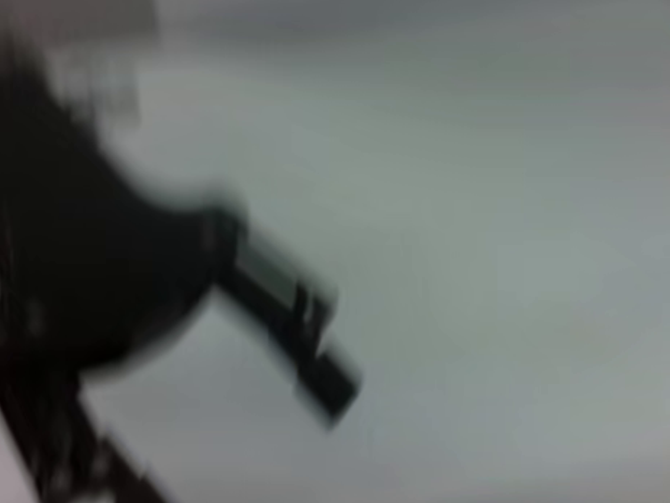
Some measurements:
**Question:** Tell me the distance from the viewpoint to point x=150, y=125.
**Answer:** 595 millimetres

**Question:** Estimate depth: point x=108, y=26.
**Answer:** 778 millimetres

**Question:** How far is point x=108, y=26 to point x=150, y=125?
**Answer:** 225 millimetres

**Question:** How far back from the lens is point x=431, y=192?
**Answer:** 528 millimetres

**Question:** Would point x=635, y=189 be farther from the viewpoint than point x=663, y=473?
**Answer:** yep

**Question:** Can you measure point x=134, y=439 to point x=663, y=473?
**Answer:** 242 millimetres

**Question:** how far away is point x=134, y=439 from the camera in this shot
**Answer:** 418 millimetres

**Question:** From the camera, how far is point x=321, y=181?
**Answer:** 542 millimetres

